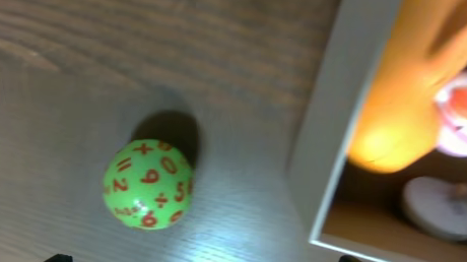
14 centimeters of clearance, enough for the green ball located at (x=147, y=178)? Yep.
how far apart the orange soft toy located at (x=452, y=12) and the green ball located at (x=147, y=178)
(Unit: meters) roughly 0.191 meters
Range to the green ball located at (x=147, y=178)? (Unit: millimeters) It's 214 millimeters away.
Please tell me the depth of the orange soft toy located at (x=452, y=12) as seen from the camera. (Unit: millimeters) The camera is 167 millimeters from the orange soft toy located at (x=452, y=12).
